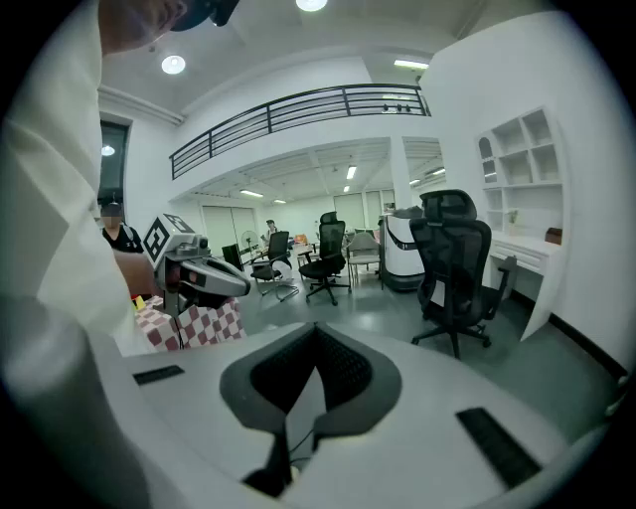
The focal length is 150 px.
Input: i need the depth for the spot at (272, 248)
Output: 243.0cm
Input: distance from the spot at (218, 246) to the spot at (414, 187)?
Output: 801.0cm
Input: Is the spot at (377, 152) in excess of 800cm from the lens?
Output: no
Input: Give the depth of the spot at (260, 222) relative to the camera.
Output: 561.7cm
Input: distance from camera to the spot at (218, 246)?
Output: 484.9cm
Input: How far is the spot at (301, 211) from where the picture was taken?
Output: 533.5cm
